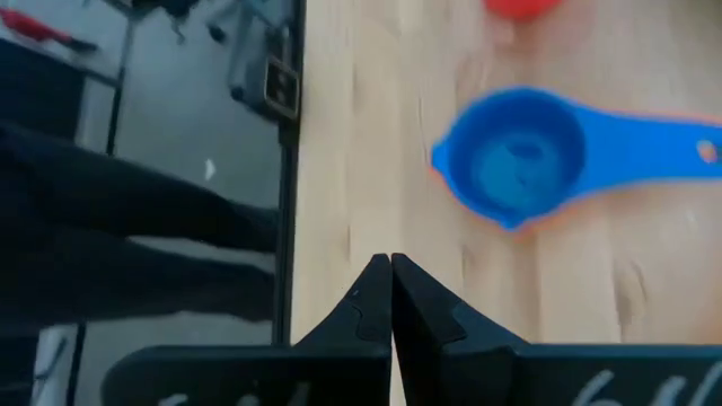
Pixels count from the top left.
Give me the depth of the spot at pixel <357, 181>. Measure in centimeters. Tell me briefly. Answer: About 31.8 centimetres from the camera.
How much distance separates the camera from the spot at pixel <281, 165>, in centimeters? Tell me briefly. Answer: About 35.8 centimetres from the camera.
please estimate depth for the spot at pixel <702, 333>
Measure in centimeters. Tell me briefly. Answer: About 20.5 centimetres from the camera.
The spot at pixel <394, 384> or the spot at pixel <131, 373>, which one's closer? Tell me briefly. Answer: Looks like the spot at pixel <131, 373>.
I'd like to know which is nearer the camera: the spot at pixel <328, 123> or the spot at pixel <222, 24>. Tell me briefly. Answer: I'd say the spot at pixel <328, 123>.
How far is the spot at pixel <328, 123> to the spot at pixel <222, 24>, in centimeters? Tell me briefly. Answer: Somewhere around 165.4 centimetres.
